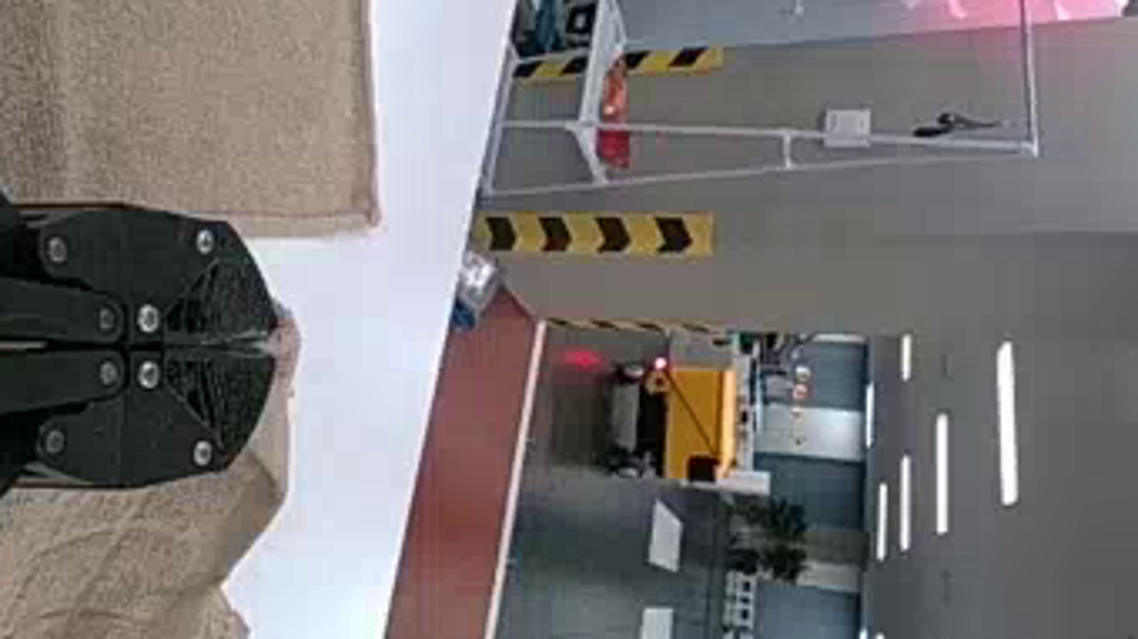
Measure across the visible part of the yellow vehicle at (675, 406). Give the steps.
Real size ~ 69.9 cm
Opposite edges: (670, 475), (679, 365)
Size in pixels = sqrt((679 - 670)**2 + (475 - 365)**2) = 110 px
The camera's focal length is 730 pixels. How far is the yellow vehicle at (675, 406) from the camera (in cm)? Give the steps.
Depth = focal length * real size / size in pixels = 730 * 69.9 / 110 = 463.9 cm
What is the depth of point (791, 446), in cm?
1361.9
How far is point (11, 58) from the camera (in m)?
0.223
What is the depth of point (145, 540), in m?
0.273
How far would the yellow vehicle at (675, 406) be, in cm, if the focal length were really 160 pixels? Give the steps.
Depth = focal length * real size / size in pixels = 160 * 69.9 / 110 = 101.7 cm
